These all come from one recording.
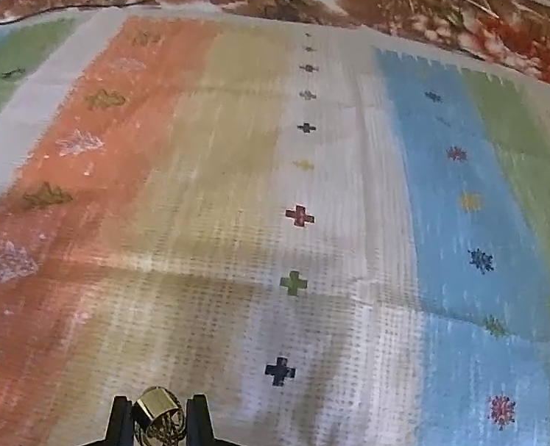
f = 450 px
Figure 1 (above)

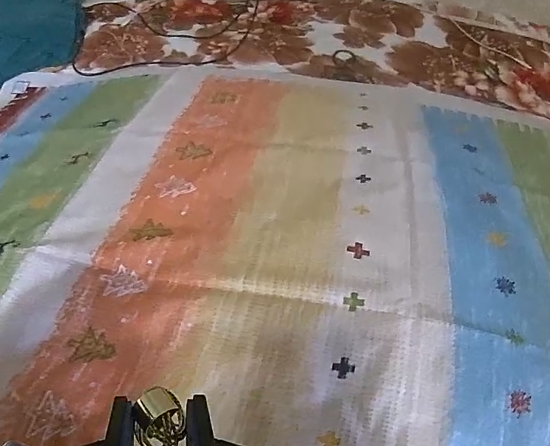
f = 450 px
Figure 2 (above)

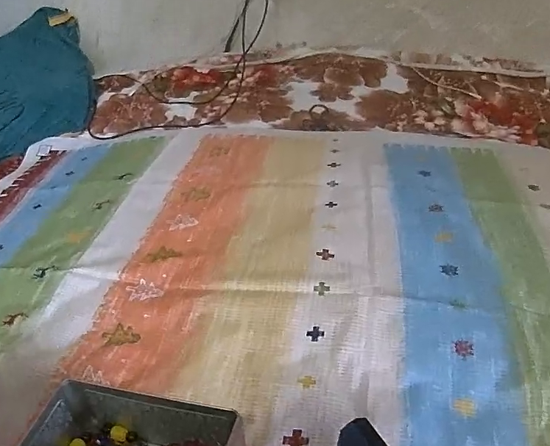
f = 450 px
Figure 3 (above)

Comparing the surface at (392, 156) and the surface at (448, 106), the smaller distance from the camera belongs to the surface at (392, 156).
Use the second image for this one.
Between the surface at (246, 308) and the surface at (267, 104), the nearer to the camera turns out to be the surface at (246, 308).
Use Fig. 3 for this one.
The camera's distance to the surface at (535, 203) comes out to sixty centimetres.
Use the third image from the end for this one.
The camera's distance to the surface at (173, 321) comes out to twenty-five centimetres.
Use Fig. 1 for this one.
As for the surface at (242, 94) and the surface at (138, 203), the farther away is the surface at (242, 94).
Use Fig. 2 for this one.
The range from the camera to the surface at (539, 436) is twenty-seven centimetres.
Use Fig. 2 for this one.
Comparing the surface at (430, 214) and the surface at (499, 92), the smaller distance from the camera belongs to the surface at (430, 214).
